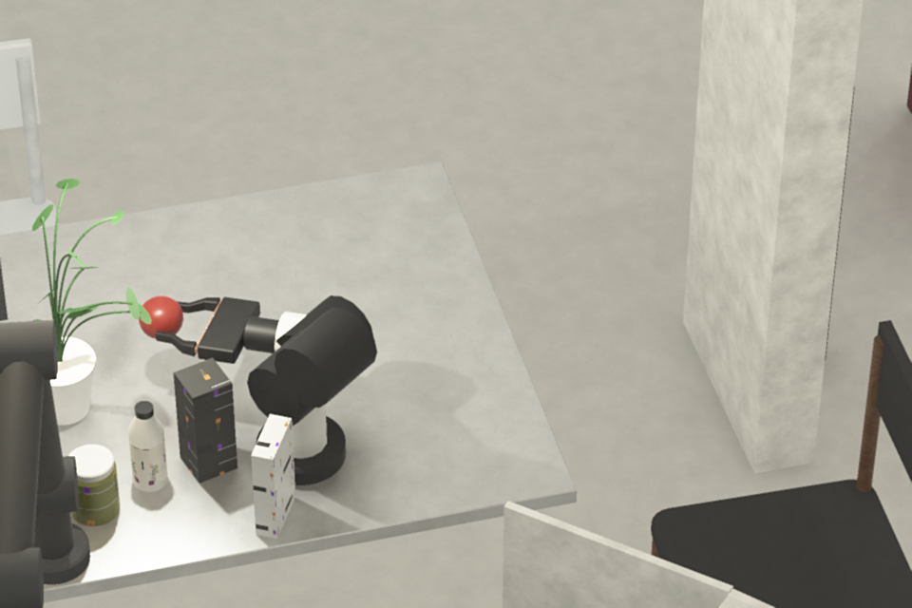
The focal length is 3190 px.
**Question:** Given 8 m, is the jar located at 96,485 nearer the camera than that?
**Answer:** Yes

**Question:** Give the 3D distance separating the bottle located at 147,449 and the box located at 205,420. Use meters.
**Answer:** That's roughly 0.10 m.

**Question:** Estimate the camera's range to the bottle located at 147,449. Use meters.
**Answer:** Its depth is about 5.01 m.

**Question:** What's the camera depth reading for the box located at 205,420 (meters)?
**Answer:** Close to 5.00 m.

